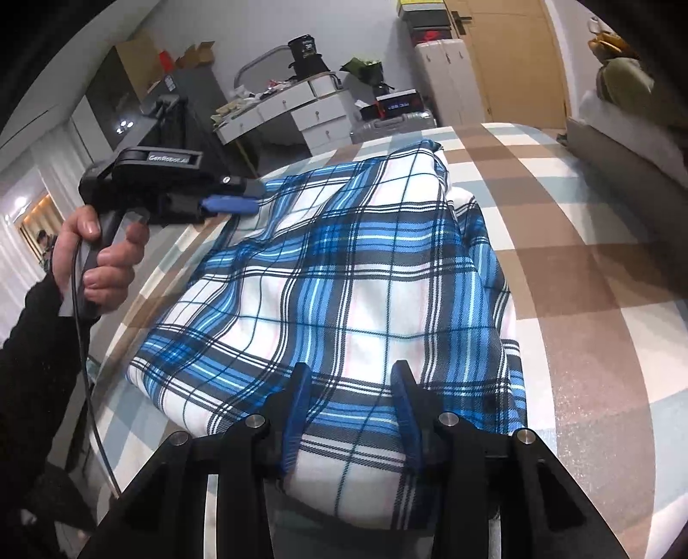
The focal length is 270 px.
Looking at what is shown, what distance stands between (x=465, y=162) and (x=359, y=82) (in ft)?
5.443

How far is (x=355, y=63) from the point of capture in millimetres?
1229

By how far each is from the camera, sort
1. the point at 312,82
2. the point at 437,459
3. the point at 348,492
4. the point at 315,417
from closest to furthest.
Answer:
1. the point at 437,459
2. the point at 348,492
3. the point at 315,417
4. the point at 312,82

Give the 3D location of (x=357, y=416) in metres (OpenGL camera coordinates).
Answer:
(0.003, -0.057, -0.116)

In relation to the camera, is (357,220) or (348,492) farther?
(357,220)

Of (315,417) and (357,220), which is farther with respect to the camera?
(357,220)

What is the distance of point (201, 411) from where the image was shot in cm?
12.5

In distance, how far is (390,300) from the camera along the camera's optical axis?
0.140 metres

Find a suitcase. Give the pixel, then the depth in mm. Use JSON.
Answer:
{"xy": [399, 120], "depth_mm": 1171}

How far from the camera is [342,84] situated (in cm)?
134.9

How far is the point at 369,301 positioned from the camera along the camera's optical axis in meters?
0.145

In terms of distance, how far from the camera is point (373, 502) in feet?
0.276

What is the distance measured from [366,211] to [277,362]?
0.107 m

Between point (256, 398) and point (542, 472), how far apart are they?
0.138m

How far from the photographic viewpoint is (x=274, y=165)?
173.1 centimetres

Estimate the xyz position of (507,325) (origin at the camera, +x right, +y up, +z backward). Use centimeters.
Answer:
(8.4, -1.7, -12.8)

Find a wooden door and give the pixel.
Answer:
(516, 59)

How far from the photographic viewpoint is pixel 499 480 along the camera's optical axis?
0.203ft

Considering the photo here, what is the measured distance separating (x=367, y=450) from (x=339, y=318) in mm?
73
